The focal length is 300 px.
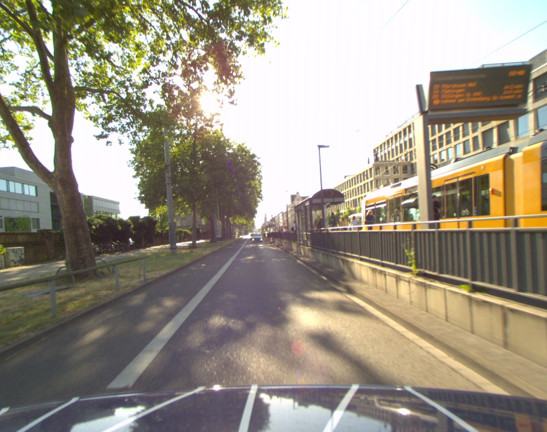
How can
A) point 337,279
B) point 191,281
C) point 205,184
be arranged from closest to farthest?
point 337,279, point 191,281, point 205,184

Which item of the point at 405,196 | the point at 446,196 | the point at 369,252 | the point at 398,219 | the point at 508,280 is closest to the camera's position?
the point at 508,280

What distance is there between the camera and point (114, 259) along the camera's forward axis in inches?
837

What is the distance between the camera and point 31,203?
63859 mm

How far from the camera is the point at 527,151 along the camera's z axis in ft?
29.0

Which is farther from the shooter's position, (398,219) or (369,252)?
(398,219)

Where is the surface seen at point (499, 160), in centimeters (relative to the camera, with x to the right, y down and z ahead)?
(689, -166, 979)

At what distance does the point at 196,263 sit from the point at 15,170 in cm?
7590

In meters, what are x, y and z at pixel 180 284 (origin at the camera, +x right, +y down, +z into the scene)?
(-3.13, 2.30, 9.59)

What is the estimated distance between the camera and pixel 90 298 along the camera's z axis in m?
7.16

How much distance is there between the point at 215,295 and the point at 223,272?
4.58 metres

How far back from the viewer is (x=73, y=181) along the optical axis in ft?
32.2

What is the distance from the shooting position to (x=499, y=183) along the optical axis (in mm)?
9539

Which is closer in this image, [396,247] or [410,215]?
[396,247]

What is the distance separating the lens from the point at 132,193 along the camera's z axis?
2876 cm

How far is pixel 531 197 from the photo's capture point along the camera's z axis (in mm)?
8487

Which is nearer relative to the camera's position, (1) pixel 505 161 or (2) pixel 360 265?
(2) pixel 360 265

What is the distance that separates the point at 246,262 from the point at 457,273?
480 inches

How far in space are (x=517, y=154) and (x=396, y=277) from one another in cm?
610

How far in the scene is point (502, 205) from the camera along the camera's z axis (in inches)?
370

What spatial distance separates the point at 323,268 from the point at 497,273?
27.5ft

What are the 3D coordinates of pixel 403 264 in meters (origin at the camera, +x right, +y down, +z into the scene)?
(2.47, 0.95, 5.85)

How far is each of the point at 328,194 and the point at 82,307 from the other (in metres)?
11.9
